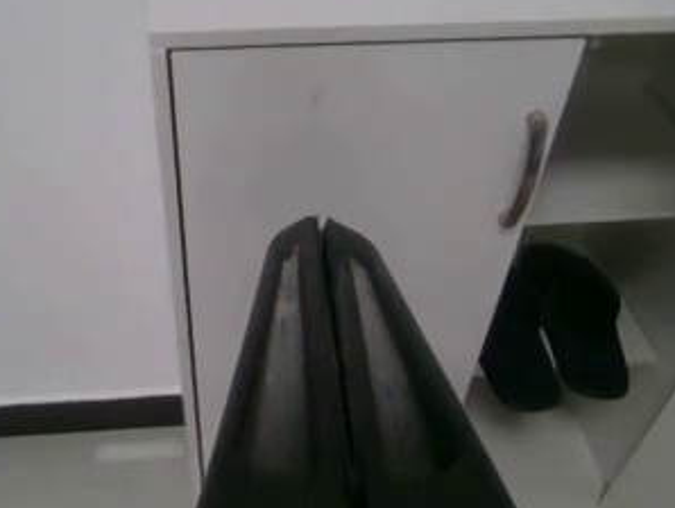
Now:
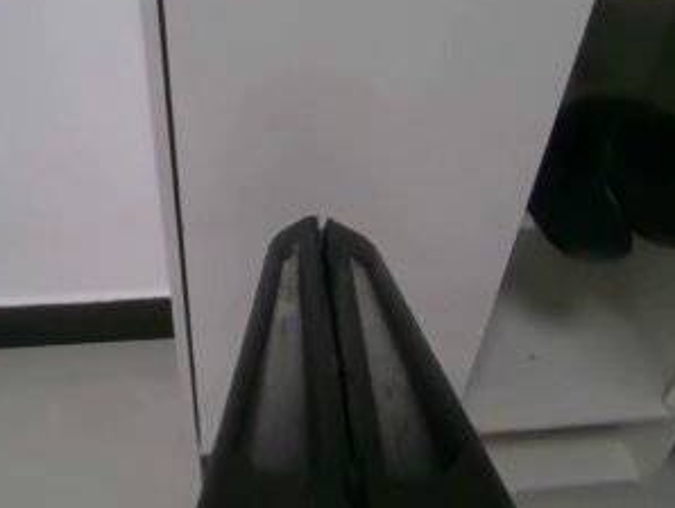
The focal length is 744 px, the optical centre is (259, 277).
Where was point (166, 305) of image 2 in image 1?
[177, 400]
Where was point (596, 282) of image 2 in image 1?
hidden
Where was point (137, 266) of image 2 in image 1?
[150, 369]
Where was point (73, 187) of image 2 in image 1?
[99, 313]
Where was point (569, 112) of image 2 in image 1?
[519, 265]
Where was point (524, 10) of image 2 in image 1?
[458, 275]
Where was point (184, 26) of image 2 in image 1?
[203, 299]
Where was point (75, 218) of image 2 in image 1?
[100, 336]
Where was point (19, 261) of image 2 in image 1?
[51, 368]
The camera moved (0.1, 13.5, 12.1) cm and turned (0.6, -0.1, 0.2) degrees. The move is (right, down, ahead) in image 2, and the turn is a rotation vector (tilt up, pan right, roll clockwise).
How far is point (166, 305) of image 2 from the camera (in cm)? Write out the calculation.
In image 1: (177, 400)
Lens distortion: small
Without the rotation = (177, 400) rotated by (-0.6, 0.1, -0.2) degrees = (179, 408)
Parallax in y = 408 - 305 = 103 px
Pixels from centre = 408 - 277 = 131 px
Depth = (focal length * move down - pixels from centre * move ahead) / parallax = (744 * 13.5 - 131 * 12.1) / 103 = (10044 - 1585.1) / 103 = 8458.9 / 103 = 82.1 cm
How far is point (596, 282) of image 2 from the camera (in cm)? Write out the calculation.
In image 1: hidden, so can't triangulate
Estimated depth: about 76.2 cm
